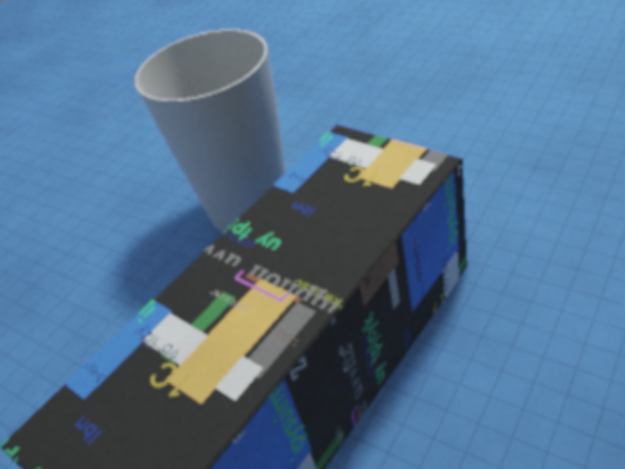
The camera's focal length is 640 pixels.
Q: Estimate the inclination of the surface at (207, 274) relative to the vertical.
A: 90 degrees
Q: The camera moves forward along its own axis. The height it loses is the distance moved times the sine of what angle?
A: 43 degrees
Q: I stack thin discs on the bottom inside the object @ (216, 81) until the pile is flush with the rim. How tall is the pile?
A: 8 cm
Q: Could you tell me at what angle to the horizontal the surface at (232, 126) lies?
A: 85 degrees
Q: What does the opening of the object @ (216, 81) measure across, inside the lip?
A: 6 cm
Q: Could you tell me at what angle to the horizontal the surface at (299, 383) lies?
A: 90 degrees
